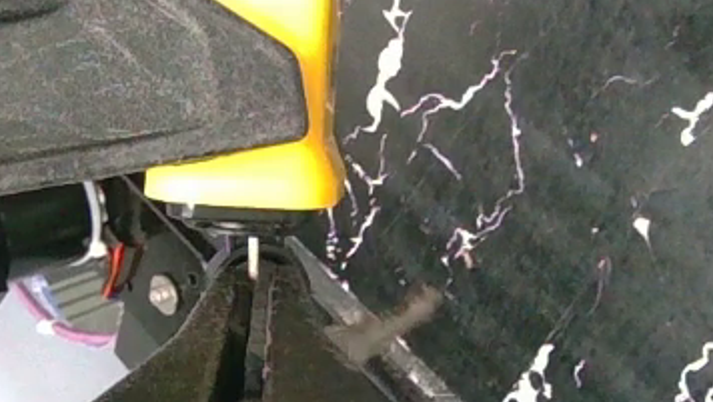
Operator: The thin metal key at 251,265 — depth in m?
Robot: 0.137 metres
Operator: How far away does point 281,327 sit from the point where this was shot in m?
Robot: 0.110 metres
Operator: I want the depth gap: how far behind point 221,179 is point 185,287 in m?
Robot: 0.281 metres
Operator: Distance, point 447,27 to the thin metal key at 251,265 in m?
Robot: 0.156 metres
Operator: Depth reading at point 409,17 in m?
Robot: 0.280 metres
